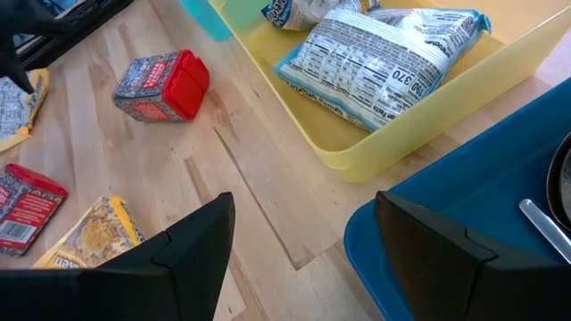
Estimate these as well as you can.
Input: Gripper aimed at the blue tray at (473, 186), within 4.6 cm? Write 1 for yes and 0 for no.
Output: 0
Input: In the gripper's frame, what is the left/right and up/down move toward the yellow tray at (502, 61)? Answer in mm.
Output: right 114 mm, then up 50 mm
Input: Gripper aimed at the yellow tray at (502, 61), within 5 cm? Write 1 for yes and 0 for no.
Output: 0
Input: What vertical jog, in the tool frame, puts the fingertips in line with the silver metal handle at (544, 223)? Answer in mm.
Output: down 34 mm
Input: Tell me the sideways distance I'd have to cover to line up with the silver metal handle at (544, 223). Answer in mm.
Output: right 134 mm
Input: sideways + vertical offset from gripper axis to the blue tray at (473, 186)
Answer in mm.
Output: right 107 mm, then down 23 mm
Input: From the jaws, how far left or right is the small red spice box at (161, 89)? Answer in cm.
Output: left 13.0 cm
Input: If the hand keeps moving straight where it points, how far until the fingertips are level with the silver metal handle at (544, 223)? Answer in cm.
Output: 4.1 cm
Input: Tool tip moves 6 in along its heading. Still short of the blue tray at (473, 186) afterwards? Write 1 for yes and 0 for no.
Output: 0
